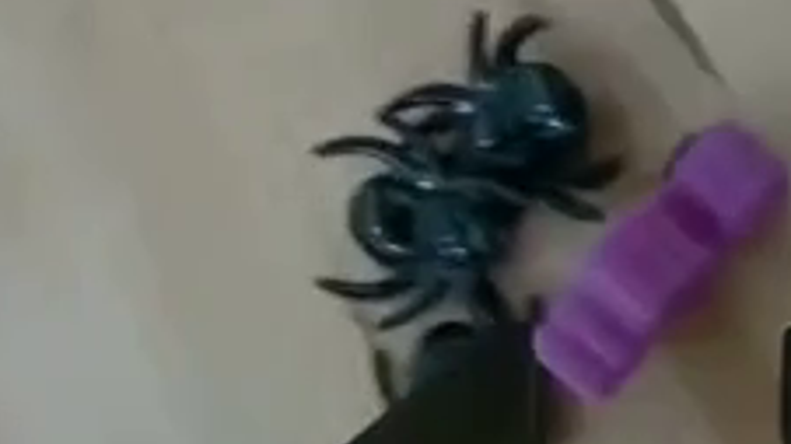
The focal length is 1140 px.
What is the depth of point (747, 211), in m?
0.13
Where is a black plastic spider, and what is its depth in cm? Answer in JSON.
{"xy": [449, 194], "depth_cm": 13.9}
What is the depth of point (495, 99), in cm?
13.8
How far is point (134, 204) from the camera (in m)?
0.16
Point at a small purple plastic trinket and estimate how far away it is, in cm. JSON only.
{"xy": [659, 253], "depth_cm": 12.5}
